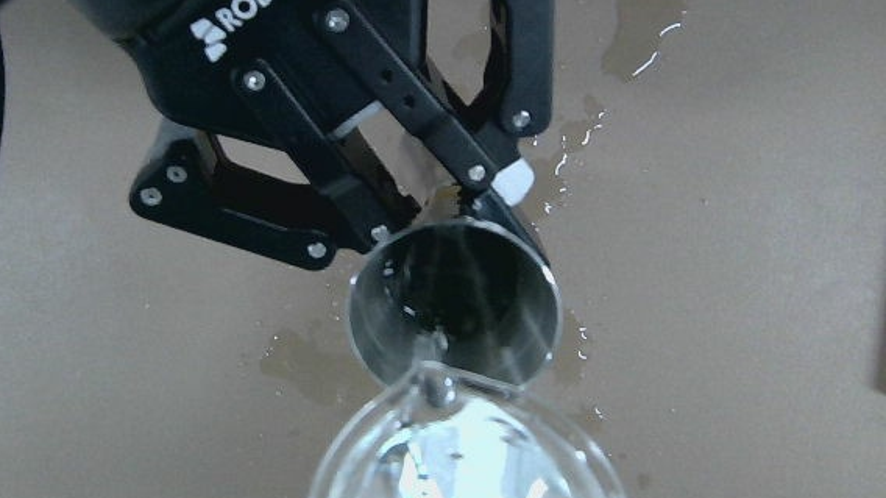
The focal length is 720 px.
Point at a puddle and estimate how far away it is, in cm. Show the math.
Location: (652, 8)
Endpoints: (616, 8), (682, 23)
Size in pixels = sqrt((682 - 616)^2 + (23 - 8)^2) = 68 px
True size ≈ 3.2 cm
Depth = focal length * true size / size in pixels = 720 * 3.2 / 68 = 33.9 cm
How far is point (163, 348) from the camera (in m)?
0.40
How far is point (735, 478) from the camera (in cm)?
38.5
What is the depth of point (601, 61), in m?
0.35
